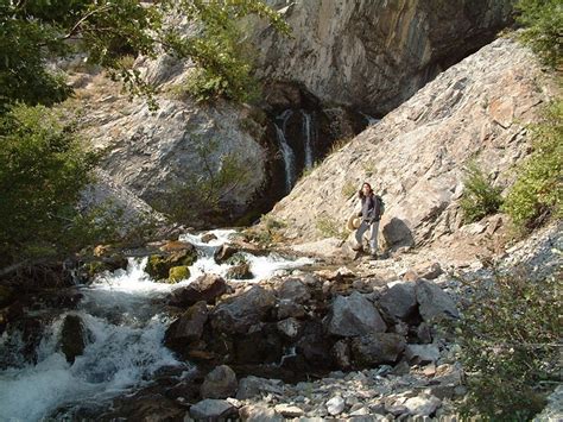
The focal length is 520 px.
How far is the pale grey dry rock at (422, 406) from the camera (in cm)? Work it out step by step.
Edge pixels: (403, 405), (441, 404)
Real size ~ 39.2 cm
Apparent size = sqrt((441 - 403)**2 + (405 - 404)**2) = 38 px
Distance from the camera = focal length * real size / apparent size = 520 * 39.2 / 38 = 536.4 cm
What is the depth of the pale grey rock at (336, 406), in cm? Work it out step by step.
Edge pixels: (335, 395), (335, 415)
Real size ~ 23.3 cm
Apparent size = 415 - 395 = 20 px
Distance from the camera = focal length * real size / apparent size = 520 * 23.3 / 20 = 605.8 cm
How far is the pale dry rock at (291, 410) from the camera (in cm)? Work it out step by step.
Edge pixels: (274, 407), (304, 413)
Real size ~ 35.4 cm
Apparent size = sqrt((304 - 274)**2 + (413 - 407)**2) = 31 px
Distance from the camera = focal length * real size / apparent size = 520 * 35.4 / 31 = 593.8 cm
